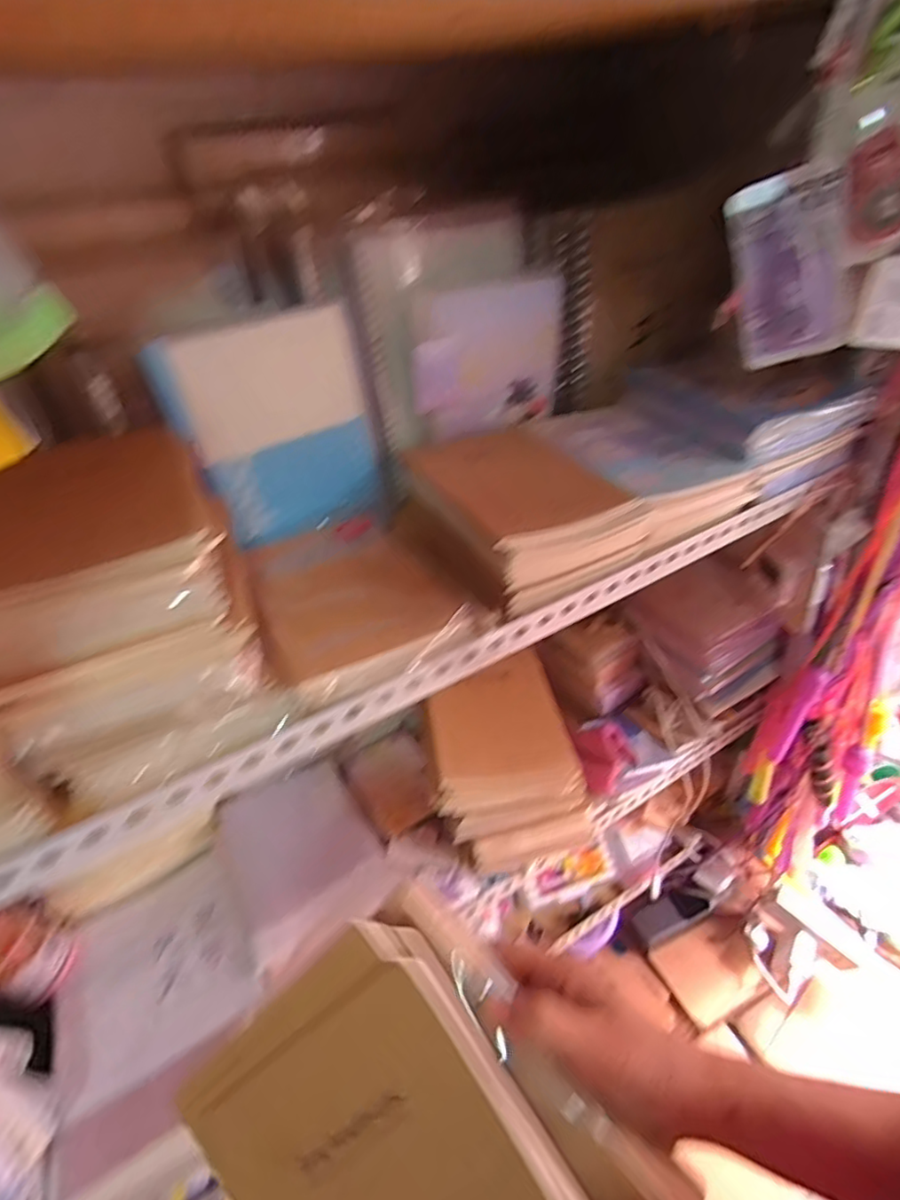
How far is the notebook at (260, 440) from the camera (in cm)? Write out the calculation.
Opposite edges: (238, 324), (286, 540)
Real size: about 20.5 cm
Apparent size = sqrt((286 - 238)^2 + (540 - 324)^2) = 221 px
Focal length: about 600 px
Depth = focal length * real size / apparent size = 600 * 20.5 / 221 = 55.7 cm
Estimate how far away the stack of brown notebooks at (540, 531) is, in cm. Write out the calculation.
Opposite edges: (475, 584), (640, 499)
Real size: about 18.1 cm
Apparent size = sqrt((640 - 475)^2 + (584 - 499)^2) = 186 px
Depth = focal length * real size / apparent size = 600 * 18.1 / 186 = 58.4 cm
